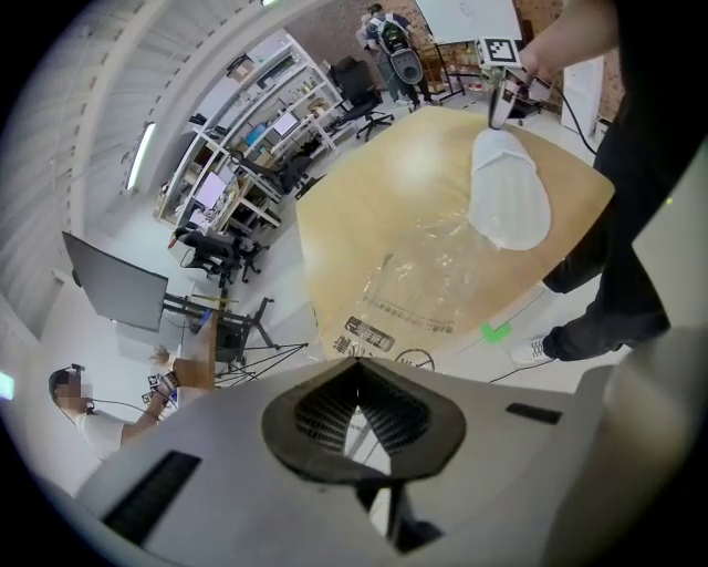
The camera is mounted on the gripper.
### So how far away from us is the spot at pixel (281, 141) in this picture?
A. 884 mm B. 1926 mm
B.

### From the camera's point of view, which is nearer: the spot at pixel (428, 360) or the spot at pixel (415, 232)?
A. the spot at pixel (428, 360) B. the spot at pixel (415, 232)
A.

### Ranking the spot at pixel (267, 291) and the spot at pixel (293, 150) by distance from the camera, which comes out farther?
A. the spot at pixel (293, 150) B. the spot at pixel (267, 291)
A.

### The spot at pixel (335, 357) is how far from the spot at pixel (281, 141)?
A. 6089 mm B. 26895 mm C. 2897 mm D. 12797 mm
C.

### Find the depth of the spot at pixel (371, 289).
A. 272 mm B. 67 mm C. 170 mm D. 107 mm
A.

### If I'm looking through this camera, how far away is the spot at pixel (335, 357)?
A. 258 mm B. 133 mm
A.

